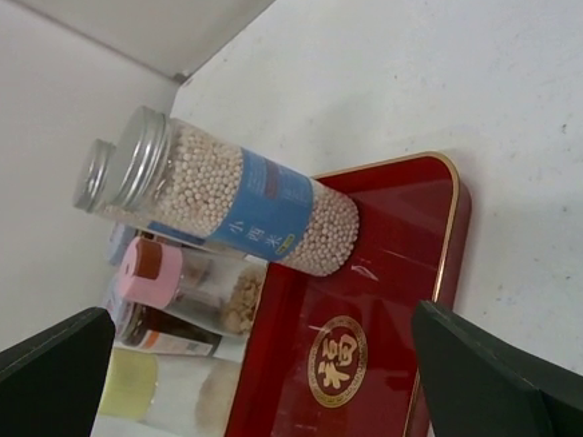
From the camera's point of view, is the yellow-lidded jar @ 133,382 or the point at 277,119 farther away?
Answer: the point at 277,119
Is the point at 43,402 more than 20cm from where the picture was taken?
Answer: no
Which is nearer to us in this shot, the point at 277,128 or the point at 369,30?
Answer: the point at 369,30
Between the point at 70,79 and the point at 419,241, which is further from where the shot was taken?
Answer: the point at 70,79
camera to the point at 560,300 distance pls
(in cm)
Answer: 21.5cm
